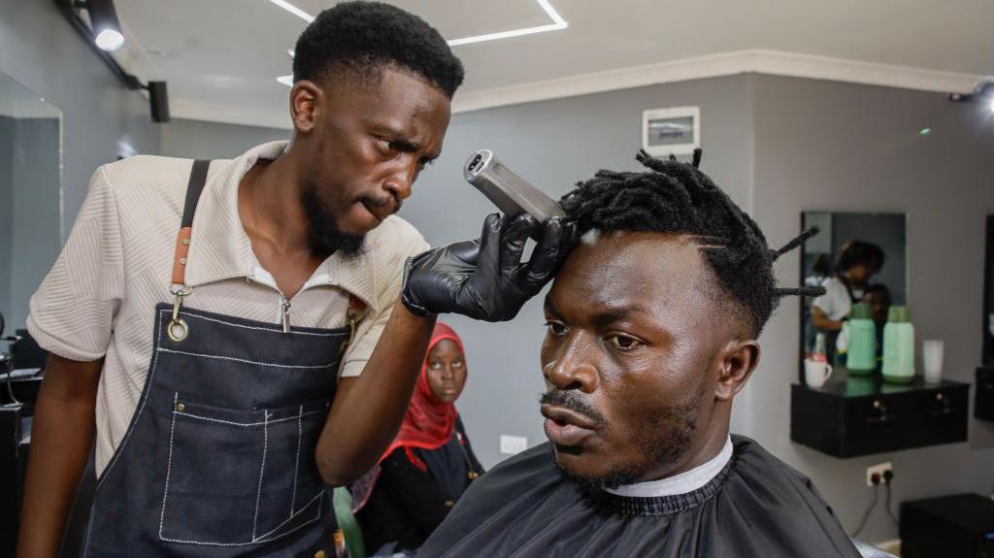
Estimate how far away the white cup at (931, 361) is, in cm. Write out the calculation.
Opposite edges: (933, 339), (933, 383)
Actual size: about 23.7 cm
Size in pixels = 383 - 339 = 44 px
Focal length: about 630 px
Distance from the camera = focal length * actual size / size in pixels = 630 * 23.7 / 44 = 339.3 cm
